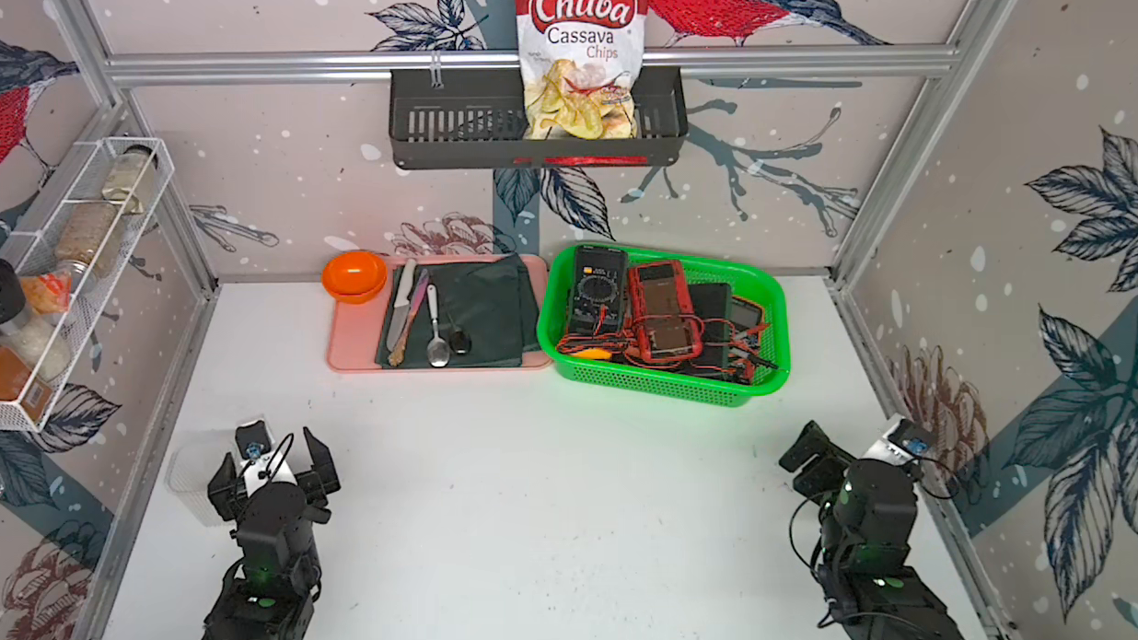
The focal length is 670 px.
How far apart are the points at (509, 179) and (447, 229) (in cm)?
15.4
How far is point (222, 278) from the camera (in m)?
1.267
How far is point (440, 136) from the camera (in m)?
0.945
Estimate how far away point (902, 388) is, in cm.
111.9
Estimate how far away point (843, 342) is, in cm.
114.7
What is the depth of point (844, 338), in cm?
114.8
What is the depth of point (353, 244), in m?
1.230
